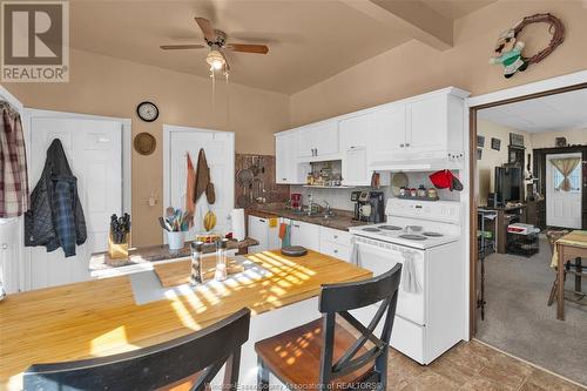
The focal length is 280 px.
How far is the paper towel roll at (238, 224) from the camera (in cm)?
215.2
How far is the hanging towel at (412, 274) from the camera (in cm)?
211.3
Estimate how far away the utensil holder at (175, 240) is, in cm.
194.9
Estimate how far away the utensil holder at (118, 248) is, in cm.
175.3
